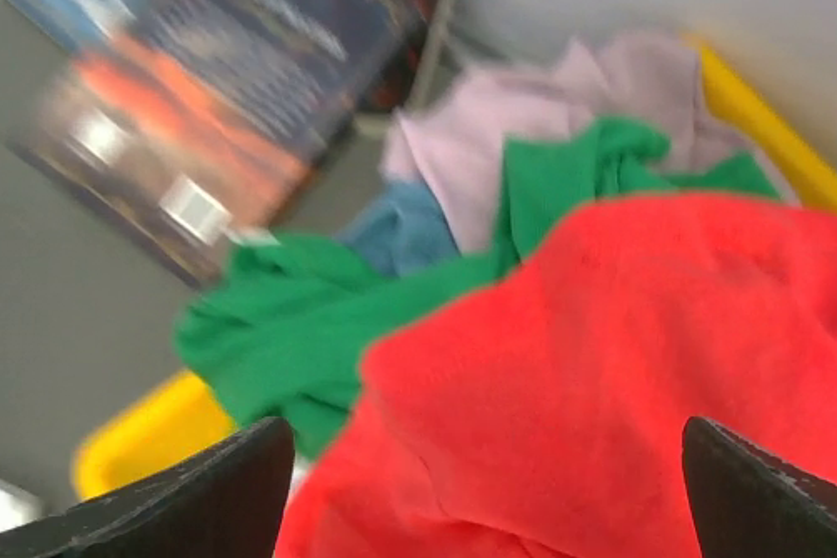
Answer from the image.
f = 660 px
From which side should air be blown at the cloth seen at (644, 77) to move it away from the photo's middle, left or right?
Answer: Left.
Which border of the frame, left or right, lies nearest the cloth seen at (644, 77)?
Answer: Right.
